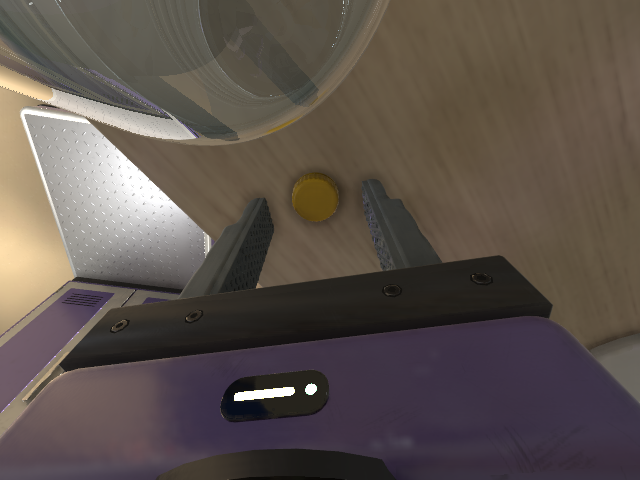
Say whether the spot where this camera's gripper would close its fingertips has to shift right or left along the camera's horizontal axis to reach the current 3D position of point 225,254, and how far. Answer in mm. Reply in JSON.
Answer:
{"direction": "left", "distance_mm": 38}

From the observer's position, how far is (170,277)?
106.9 centimetres

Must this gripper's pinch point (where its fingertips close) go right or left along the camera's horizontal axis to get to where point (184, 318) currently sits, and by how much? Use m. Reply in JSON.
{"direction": "left", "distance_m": 0.032}

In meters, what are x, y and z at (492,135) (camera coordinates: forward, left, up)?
(0.178, -0.108, 0.065)

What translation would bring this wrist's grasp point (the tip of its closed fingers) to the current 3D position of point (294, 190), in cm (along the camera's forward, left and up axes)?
(0.0, 1.4, 1.0)

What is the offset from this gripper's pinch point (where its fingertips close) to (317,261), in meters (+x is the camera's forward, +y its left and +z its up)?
(0.041, -0.001, -0.039)

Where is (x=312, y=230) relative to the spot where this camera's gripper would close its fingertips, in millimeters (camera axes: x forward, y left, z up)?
(27, 3, -15)

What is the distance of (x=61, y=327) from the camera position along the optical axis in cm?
86.3

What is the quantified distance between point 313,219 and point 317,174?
0.098 ft

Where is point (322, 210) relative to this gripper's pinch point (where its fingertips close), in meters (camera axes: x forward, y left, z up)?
(0.005, -0.004, -0.002)

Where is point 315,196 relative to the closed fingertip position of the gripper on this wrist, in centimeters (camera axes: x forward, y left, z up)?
(0.0, 0.0, 0.6)

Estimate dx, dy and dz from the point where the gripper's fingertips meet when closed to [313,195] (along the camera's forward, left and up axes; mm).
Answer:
(0, 2, 7)

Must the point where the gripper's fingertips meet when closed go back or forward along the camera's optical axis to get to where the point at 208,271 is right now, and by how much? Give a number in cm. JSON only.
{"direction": "back", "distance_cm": 7.3}

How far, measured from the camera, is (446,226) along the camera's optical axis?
8.24 inches

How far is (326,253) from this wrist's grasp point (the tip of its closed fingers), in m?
0.050

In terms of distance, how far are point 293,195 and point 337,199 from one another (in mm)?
29

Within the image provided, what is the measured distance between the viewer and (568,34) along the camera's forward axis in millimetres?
152

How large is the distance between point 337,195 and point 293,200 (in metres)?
0.029

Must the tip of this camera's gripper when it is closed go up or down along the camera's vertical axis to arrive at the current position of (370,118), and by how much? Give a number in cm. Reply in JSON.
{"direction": "up", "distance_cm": 5.2}

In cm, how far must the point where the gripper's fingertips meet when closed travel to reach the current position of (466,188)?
10.4
